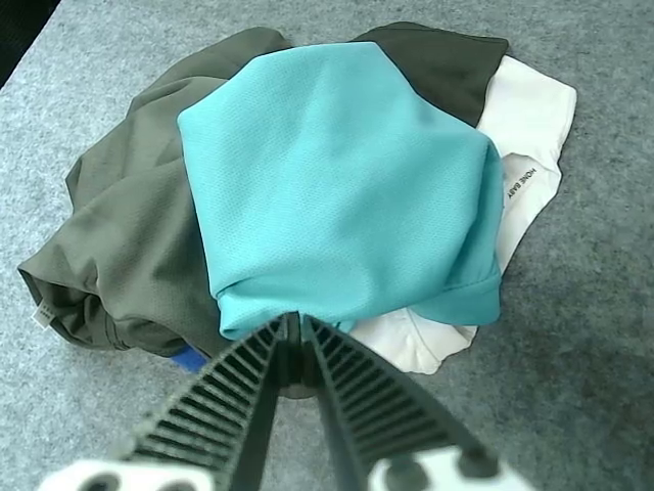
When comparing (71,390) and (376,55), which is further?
(71,390)

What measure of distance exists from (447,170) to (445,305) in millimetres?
75

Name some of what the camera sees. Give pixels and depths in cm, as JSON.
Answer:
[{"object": "teal shirt", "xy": [336, 184], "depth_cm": 20.8}]

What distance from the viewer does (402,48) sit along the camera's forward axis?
32.2 cm

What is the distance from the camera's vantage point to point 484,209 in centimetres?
23.8

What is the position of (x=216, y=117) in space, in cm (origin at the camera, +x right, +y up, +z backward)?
(-5.2, 6.1, -21.9)

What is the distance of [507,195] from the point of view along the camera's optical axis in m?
0.29

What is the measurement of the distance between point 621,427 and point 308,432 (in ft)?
0.56

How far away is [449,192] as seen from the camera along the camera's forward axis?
212 millimetres

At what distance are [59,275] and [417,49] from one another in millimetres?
268

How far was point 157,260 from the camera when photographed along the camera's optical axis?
23.0 centimetres

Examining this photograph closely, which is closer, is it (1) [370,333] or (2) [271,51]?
(1) [370,333]

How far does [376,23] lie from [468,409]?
11.50 inches

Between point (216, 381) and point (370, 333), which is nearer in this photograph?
point (216, 381)

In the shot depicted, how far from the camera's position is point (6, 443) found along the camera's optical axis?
0.981ft

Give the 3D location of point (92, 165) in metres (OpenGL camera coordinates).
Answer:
(-0.158, 0.055, -0.313)

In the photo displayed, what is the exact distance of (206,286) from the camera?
0.24 metres

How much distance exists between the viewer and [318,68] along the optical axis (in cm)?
22.4
